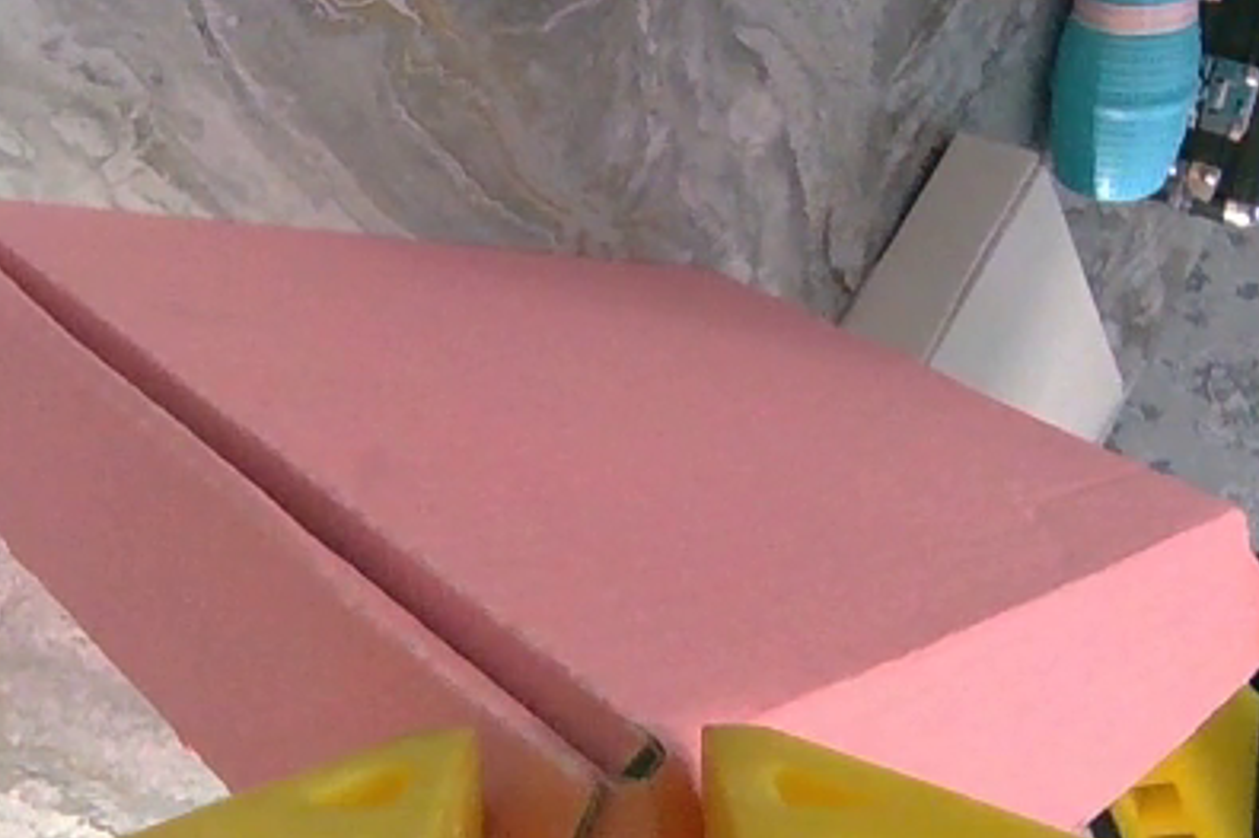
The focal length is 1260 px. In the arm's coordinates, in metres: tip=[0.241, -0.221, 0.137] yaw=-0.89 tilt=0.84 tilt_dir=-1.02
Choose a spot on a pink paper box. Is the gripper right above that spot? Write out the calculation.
Pink paper box: pixel (361, 489)
Going straight down, the gripper lands at: (446, 691)
Offset right in the image ~ 0.010 m, ignoring height (the point only appears left of the landing spot because of the viewpoint)
Offset up in the image ~ 0.002 m
Image right, in the arm's axes = (cos(yaw), sin(yaw)) = (cos(-0.89), sin(-0.89)) = (0.629, -0.777)
Image up, in the arm's axes = (-sin(yaw), cos(yaw)) = (0.777, 0.629)
Move = offset right * image right + offset up * image up = 0.010 * (0.629, -0.777) + 0.002 * (0.777, 0.629) = (0.008, -0.007) m
Target = tip + move = (0.241, -0.221) + (0.008, -0.007) = (0.249, -0.228) m
Length of the move = sqrt(0.008**2 + (-0.007)**2) = 0.011 m
Lined up (within 0.02 m)? 0.011 < 0.02, so yes
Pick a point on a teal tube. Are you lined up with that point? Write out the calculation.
Teal tube: pixel (1126, 81)
Going straight down, the gripper lands at: (446, 691)
Offset right in the image ~ 0.350 m
Offset up in the image ~ -0.060 m, ignoring height (the point only appears above the landing spot because of the viewpoint)
Image right, in the arm's axes = (cos(yaw), sin(yaw)) = (cos(-0.89), sin(-0.89)) = (0.629, -0.777)
Image up, in the arm's axes = (-sin(yaw), cos(yaw)) = (0.777, 0.629)
Move = offset right * image right + offset up * image up = 0.350 * (0.629, -0.777) + (-0.060) * (0.777, 0.629) = (0.174, -0.310) m
Target = tip + move = (0.241, -0.221) + (0.174, -0.310) = (0.415, -0.531) m
Length of the move = sqrt(0.174**2 + (-0.310)**2) = 0.355 m
Lined up (within 0.02 m)? 0.355 >= 0.02, so no
